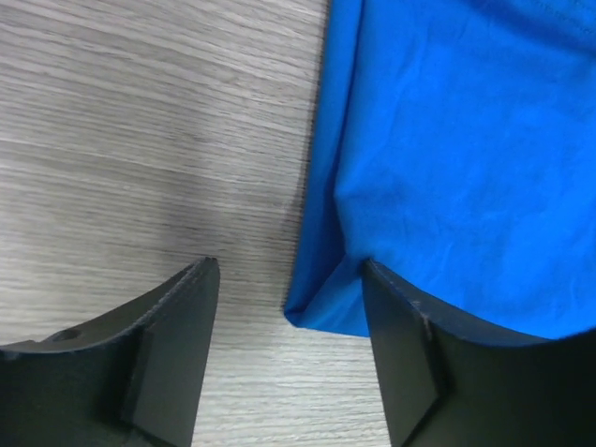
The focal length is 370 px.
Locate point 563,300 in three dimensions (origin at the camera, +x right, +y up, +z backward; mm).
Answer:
(158, -46, -216)

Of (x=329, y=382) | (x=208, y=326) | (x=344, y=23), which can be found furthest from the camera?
(x=329, y=382)

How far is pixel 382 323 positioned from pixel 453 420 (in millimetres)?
48

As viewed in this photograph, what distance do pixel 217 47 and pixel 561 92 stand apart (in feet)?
0.61

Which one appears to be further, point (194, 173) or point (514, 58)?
point (514, 58)

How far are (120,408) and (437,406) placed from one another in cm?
6.1

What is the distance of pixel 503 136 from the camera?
0.19 m

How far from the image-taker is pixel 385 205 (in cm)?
17.1

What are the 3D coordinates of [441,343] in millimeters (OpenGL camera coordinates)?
(28, -24, -72)

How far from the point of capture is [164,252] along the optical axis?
14.8 centimetres

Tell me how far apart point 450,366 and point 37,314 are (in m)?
0.14

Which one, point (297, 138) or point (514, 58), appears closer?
point (297, 138)

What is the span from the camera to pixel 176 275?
121 millimetres

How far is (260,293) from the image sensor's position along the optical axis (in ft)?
0.54

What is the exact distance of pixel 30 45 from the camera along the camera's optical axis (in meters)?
0.13

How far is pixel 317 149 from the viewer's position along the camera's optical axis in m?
0.16

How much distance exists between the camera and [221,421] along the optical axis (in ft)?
0.54

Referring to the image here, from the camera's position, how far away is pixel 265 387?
0.17 m

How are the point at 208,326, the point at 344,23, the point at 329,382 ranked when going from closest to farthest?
the point at 208,326 → the point at 344,23 → the point at 329,382

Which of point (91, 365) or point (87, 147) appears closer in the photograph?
point (91, 365)

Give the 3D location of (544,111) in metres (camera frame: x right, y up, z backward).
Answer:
(0.135, 0.062, -0.199)

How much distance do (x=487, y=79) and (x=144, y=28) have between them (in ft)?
0.53

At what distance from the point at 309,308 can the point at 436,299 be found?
7.3cm
